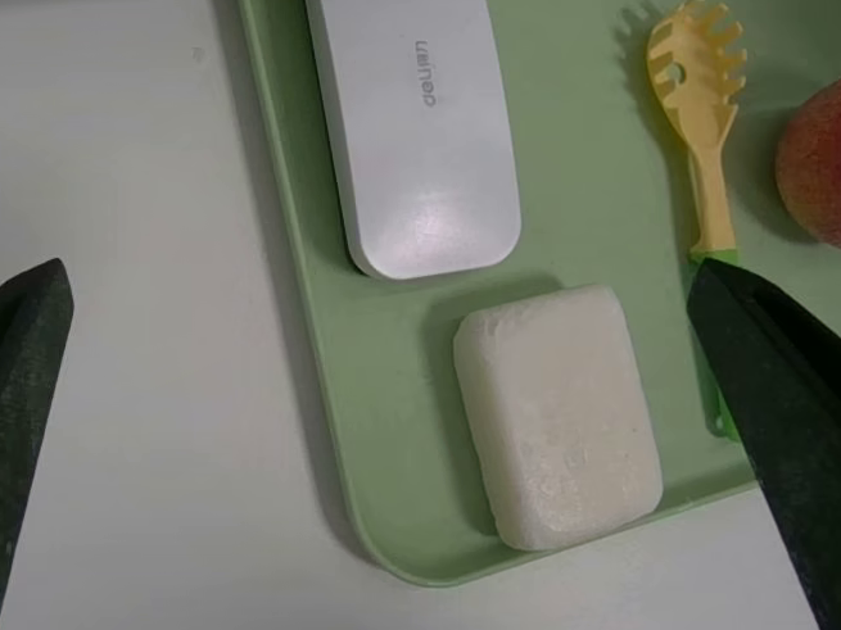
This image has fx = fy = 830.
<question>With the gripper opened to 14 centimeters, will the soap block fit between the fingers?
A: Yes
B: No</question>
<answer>A</answer>
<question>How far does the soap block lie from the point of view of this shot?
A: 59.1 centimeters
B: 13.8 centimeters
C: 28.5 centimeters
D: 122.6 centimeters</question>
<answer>C</answer>
